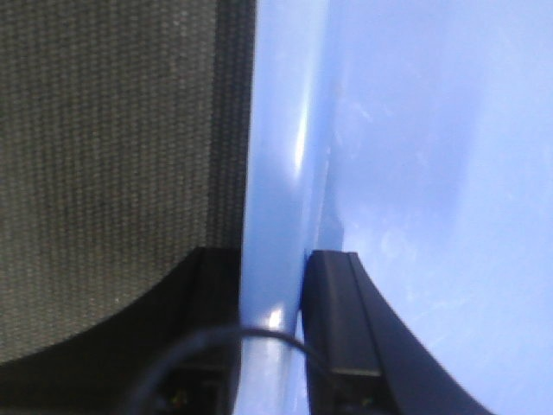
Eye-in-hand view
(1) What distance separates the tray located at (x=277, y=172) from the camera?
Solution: 9.0 centimetres
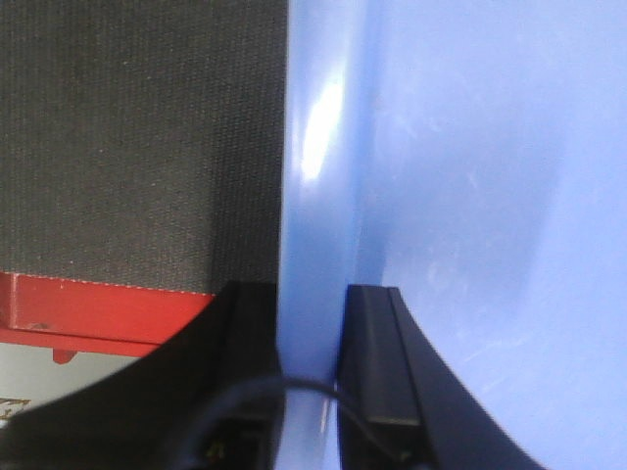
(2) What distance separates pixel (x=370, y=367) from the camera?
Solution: 8.0 centimetres
